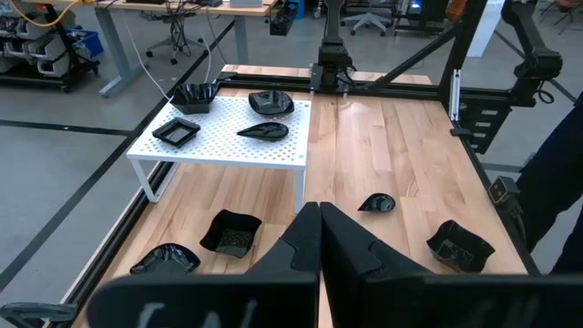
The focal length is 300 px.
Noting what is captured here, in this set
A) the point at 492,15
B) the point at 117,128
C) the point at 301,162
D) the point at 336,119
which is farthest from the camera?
the point at 492,15

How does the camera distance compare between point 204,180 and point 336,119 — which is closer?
point 204,180

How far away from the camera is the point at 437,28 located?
360.8 cm

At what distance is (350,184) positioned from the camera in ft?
2.15

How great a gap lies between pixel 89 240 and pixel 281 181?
1341mm

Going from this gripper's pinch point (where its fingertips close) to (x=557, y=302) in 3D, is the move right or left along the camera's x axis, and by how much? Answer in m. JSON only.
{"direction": "right", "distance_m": 0.021}

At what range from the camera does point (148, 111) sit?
7.826 ft

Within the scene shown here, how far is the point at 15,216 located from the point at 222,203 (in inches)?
66.53

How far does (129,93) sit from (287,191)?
2542 mm

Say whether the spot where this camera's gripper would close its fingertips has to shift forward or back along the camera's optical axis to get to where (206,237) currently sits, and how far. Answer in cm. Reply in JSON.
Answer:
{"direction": "forward", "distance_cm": 39.6}

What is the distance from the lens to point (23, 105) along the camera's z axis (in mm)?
2433

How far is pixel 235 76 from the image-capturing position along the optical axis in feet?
3.30

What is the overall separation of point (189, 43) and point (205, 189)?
9.676 feet

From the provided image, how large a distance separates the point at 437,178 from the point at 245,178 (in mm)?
438

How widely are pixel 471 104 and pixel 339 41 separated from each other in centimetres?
45.8

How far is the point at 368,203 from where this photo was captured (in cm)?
58.7

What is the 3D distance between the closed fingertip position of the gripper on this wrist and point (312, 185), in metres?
0.54

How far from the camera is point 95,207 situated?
1.64m

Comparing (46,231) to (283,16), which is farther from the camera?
(283,16)

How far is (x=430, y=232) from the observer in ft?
1.84

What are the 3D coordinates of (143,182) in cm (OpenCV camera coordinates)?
(-29.1, 3.1, 56.7)

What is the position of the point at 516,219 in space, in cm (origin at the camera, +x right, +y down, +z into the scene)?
(43.5, 10.2, 57.2)

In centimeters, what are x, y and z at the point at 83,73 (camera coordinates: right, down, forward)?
(-201.4, -89.4, 278.9)

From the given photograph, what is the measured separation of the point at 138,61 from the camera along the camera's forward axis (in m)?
2.99

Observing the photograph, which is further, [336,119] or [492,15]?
[492,15]

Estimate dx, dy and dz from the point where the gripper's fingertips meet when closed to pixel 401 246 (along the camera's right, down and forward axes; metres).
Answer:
(0.186, 0.127, 0.428)

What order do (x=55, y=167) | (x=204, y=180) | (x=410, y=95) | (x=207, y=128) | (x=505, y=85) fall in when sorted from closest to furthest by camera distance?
1. (x=207, y=128)
2. (x=204, y=180)
3. (x=410, y=95)
4. (x=55, y=167)
5. (x=505, y=85)
